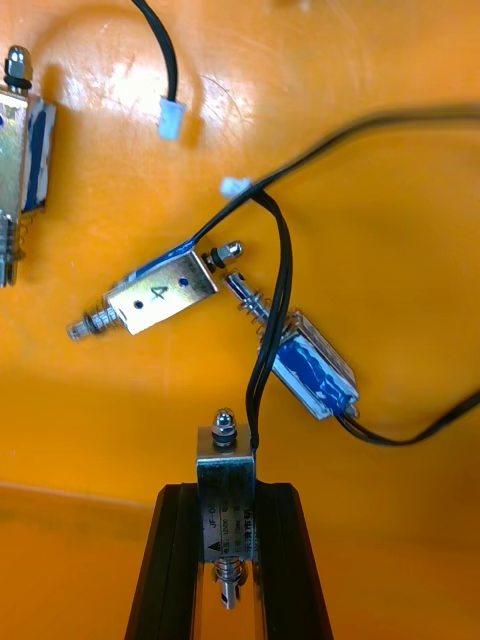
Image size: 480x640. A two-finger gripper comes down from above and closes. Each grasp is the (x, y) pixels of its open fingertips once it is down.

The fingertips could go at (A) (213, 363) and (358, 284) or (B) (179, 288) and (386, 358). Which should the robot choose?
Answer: A

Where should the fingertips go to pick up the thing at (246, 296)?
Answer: [[227, 355], [340, 293]]

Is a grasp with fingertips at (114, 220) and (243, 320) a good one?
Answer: Yes

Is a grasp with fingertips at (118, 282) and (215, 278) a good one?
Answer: No

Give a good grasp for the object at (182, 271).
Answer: [[132, 220], [202, 332]]

